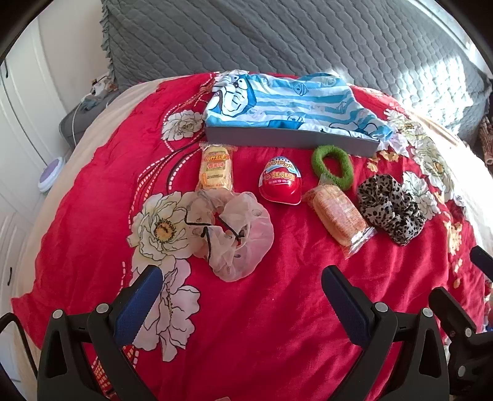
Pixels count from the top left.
Along the camera's depth axis, the leopard scrunchie at (390, 207) relative to the grey tray at (290, 139) is closer.
The yellow snack pack at (216, 170) reaches the orange wrapped snack at (339, 217) after moving, by the camera's directions, 142 mm to the right, 62 mm down and 58 mm back.
To place the sheer white scrunchie at (230, 230) at the leopard scrunchie at (390, 207), the robot would have to move it horizontally to the right in the image.
Left/right direction to push the yellow snack pack to the green scrunchie at (333, 167): right.
If the robot picked up the leopard scrunchie at (390, 207), it would carry it to the red toy egg by moving it to the left in the frame.
In the camera's frame, moving the sheer white scrunchie at (230, 230) to where the grey tray at (290, 139) is takes 84 mm to the right, 128 mm up and 95 mm forward.
